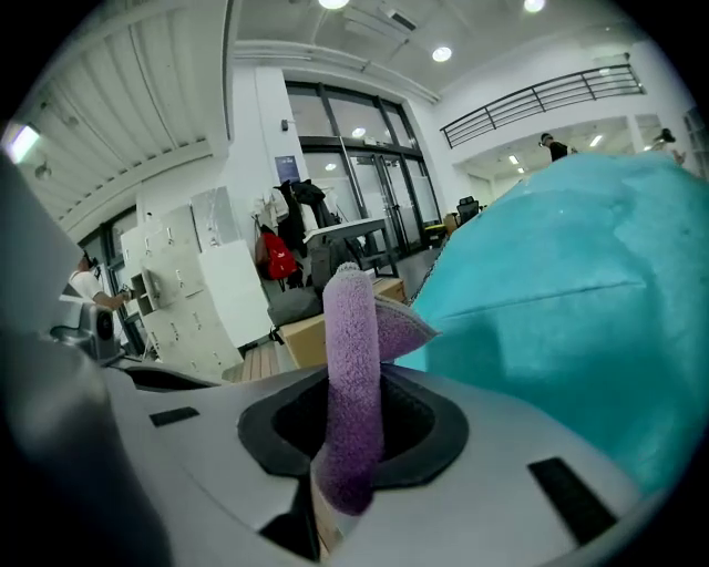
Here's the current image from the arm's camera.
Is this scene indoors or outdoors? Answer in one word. Indoors
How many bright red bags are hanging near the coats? Just one
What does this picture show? A gripper holds a fuzzy purple cloth beside a large shiny teal object, in a white room with lockers, hanging coats and bags, and a few people in the background.
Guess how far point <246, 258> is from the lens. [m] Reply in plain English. Somewhere near 1.47 meters.
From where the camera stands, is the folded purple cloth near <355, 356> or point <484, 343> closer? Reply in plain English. The folded purple cloth near <355, 356>, by the look of it.
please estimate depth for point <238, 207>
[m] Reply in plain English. Looks like 1.74 meters.
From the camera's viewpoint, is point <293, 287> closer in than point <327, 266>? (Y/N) N
